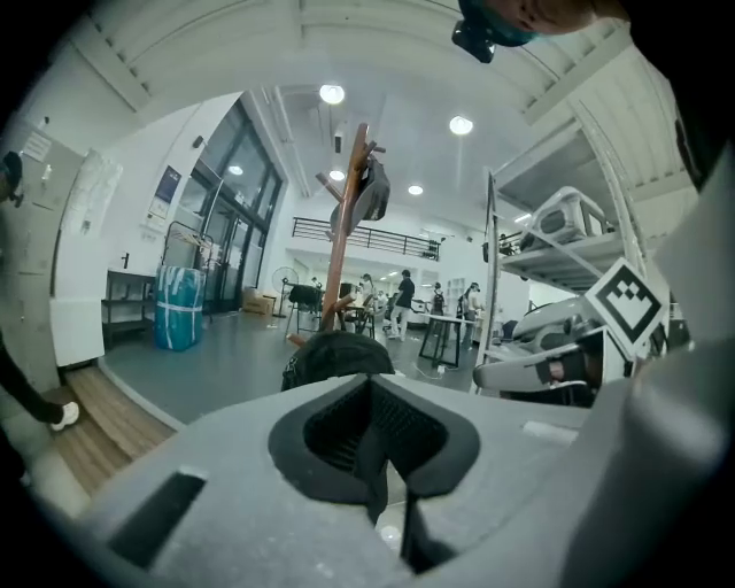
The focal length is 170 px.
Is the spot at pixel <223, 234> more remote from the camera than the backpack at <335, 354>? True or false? True
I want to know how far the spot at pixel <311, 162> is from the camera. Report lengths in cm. 461.6 cm
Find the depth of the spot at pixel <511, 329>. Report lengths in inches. 124.2 in
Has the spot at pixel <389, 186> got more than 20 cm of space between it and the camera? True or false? True
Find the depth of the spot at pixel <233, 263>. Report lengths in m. 3.548 m
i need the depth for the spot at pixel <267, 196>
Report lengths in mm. 4445 mm
